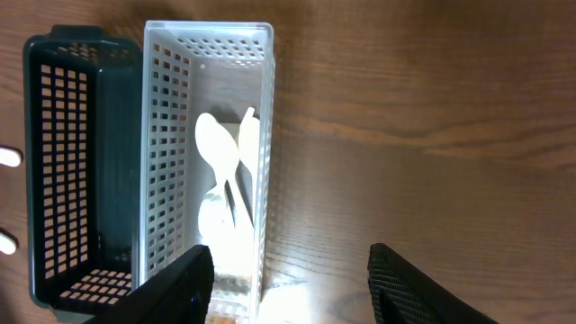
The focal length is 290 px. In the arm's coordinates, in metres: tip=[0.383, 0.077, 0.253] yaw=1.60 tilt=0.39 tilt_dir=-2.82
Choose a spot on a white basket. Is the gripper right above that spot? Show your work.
White basket: pixel (209, 58)
Spot straight below the gripper: (311, 176)
Gap right in the picture ~ -0.126 m
Gap up in the picture ~ 0.143 m
Picture right, in the arm's axes = (cos(yaw), sin(yaw)) = (cos(1.60), sin(1.60)) = (-0.029, 1.000)
Picture up, in the arm's axes = (-sin(yaw), cos(yaw)) = (-1.000, -0.029)
Move = gap right * picture right + gap up * picture up = -0.126 * (-0.029, 1.000) + 0.143 * (-1.000, -0.029) = (-0.139, -0.130) m
Goal = tip + move = (0.383, 0.077) + (-0.139, -0.130) = (0.244, -0.053) m
Length of the move = sqrt((-0.139)**2 + (-0.130)**2) = 0.190 m
Lined up (within 0.02 m)? 0.190 >= 0.02, so no
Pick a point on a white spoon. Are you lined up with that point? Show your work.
White spoon: pixel (248, 134)
Spot straight below the gripper: (311, 176)
Gap right in the picture ~ -0.077 m
Gap up in the picture ~ 0.051 m
Picture right, in the arm's axes = (cos(yaw), sin(yaw)) = (cos(1.60), sin(1.60)) = (-0.029, 1.000)
Picture up, in the arm's axes = (-sin(yaw), cos(yaw)) = (-1.000, -0.029)
Move = gap right * picture right + gap up * picture up = -0.077 * (-0.029, 1.000) + 0.051 * (-1.000, -0.029) = (-0.049, -0.078) m
Goal = tip + move = (0.383, 0.077) + (-0.049, -0.078) = (0.334, -0.001) m
Length of the move = sqrt((-0.049)**2 + (-0.078)**2) = 0.092 m
Lined up (within 0.02 m)? 0.092 >= 0.02, so no
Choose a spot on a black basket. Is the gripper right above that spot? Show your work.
Black basket: pixel (83, 64)
Spot straight below the gripper: (311, 176)
Gap right in the picture ~ -0.270 m
Gap up in the picture ~ 0.133 m
Picture right, in the arm's axes = (cos(yaw), sin(yaw)) = (cos(1.60), sin(1.60)) = (-0.029, 1.000)
Picture up, in the arm's axes = (-sin(yaw), cos(yaw)) = (-1.000, -0.029)
Move = gap right * picture right + gap up * picture up = -0.270 * (-0.029, 1.000) + 0.133 * (-1.000, -0.029) = (-0.125, -0.274) m
Goal = tip + move = (0.383, 0.077) + (-0.125, -0.274) = (0.258, -0.197) m
Length of the move = sqrt((-0.125)**2 + (-0.274)**2) = 0.301 m
Lined up (within 0.02 m)? 0.301 >= 0.02, so no
